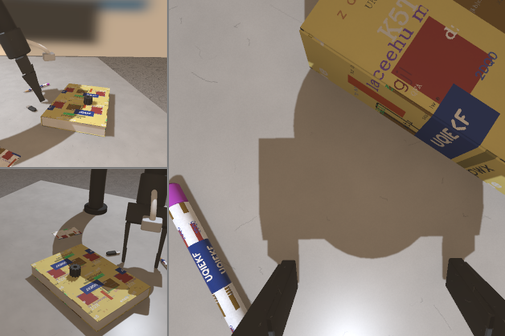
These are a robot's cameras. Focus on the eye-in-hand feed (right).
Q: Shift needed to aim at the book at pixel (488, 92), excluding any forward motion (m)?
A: 0.052 metres to the right and 0.090 metres up.
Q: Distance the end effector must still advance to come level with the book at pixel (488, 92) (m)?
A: 0.008 metres.
